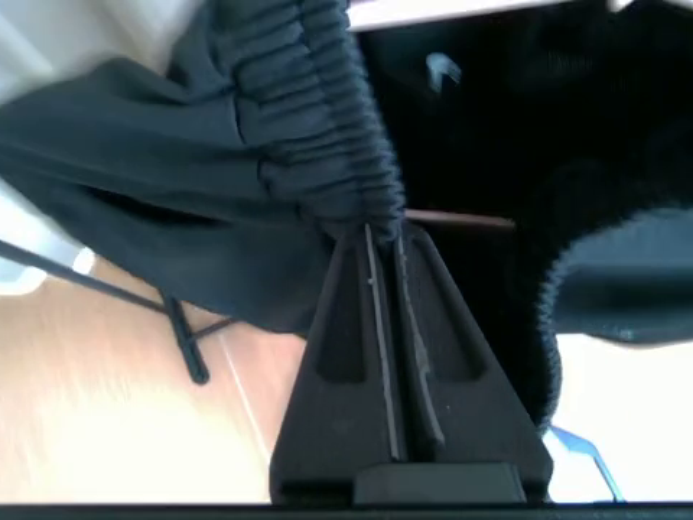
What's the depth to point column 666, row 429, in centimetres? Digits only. 116.3
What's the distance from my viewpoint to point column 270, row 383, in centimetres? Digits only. 132.3
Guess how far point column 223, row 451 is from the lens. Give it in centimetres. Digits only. 126.6
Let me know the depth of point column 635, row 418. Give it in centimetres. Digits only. 117.6
